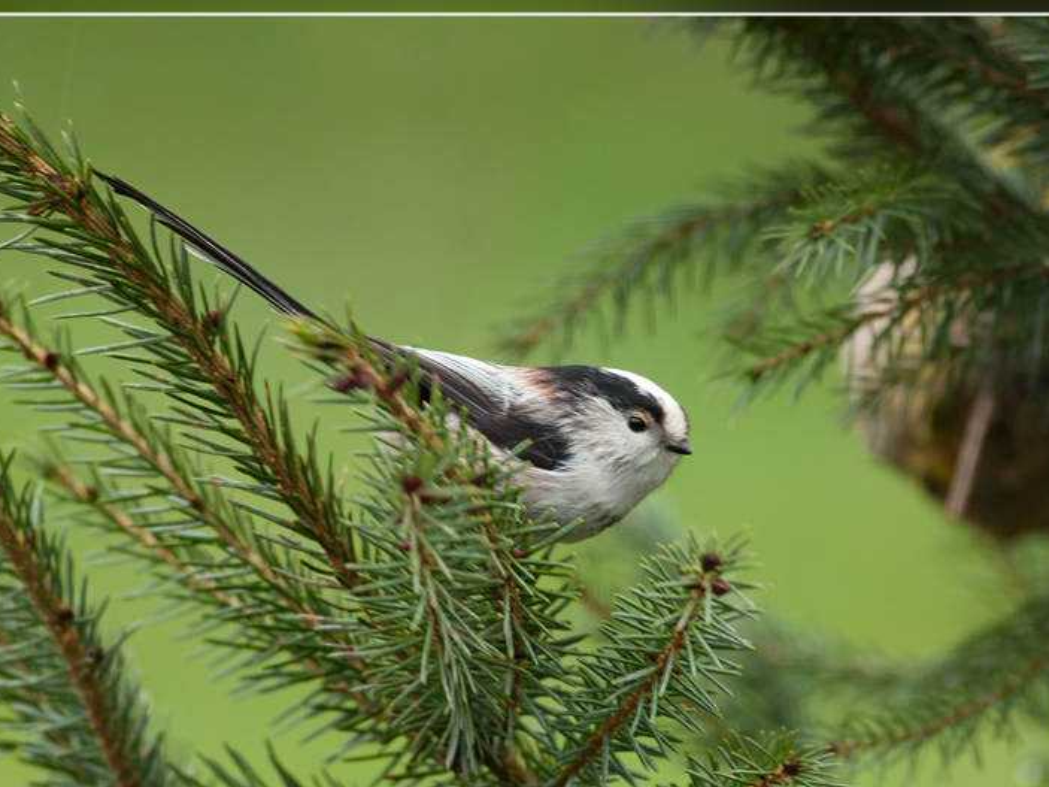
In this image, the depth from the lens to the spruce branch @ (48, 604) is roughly 33.3 centimetres.
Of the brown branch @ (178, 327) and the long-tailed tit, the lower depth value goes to the brown branch.
